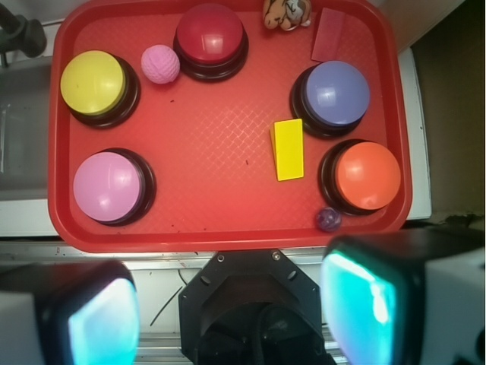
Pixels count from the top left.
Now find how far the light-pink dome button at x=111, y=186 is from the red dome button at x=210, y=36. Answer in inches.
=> 7.3 inches or so.
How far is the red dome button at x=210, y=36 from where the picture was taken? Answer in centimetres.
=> 25.8 centimetres or so.
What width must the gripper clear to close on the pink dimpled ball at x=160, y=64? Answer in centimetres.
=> I'd put it at 4.1 centimetres.
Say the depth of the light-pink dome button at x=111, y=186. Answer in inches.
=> Depth: 9.6 inches.
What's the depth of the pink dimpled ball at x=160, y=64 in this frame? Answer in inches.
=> I'd estimate 10.2 inches.
